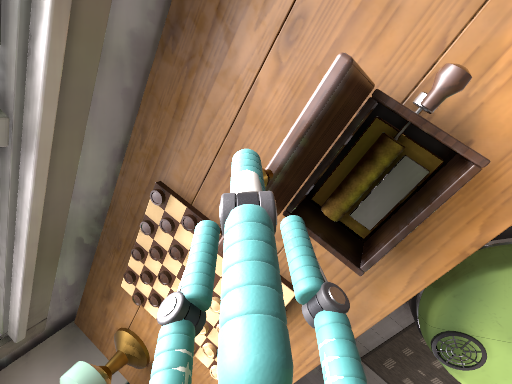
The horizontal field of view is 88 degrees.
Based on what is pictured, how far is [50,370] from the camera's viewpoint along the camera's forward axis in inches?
28.94

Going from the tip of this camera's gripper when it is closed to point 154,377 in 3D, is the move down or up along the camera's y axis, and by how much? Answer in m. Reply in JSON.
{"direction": "down", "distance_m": 0.046}

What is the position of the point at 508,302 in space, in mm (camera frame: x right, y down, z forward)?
(683, 299, 712)

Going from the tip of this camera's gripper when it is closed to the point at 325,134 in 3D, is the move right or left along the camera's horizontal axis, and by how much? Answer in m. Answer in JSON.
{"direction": "right", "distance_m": 0.057}

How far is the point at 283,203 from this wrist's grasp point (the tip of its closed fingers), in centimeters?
14.3

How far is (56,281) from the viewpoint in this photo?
0.688m

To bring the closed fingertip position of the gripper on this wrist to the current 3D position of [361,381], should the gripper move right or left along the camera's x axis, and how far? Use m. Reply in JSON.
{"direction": "right", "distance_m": 0.036}

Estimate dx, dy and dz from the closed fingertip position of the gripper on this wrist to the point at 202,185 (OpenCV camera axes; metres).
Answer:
(-0.085, -0.025, 0.303)

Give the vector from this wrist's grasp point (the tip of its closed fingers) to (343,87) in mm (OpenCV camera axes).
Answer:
(55, -76, 23)

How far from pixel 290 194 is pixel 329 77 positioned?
5.51 inches

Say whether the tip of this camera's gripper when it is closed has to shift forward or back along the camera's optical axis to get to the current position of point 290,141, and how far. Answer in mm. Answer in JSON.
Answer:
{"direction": "forward", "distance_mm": 31}

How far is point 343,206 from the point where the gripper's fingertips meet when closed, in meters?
0.184

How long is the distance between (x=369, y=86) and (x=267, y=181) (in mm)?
125

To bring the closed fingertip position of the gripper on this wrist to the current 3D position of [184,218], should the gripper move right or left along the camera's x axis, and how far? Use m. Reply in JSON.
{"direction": "left", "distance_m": 0.117}

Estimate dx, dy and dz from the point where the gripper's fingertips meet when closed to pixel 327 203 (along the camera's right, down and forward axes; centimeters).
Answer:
(8.4, -0.1, 16.6)

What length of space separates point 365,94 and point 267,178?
0.126 metres

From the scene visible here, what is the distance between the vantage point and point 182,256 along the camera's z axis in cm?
47.6

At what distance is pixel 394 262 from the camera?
0.337 metres

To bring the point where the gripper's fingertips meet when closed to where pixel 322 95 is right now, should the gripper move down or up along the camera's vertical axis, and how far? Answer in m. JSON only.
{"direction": "up", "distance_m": 0.069}

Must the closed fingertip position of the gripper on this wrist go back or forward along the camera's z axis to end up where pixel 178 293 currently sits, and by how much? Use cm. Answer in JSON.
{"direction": "back", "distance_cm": 2.4}
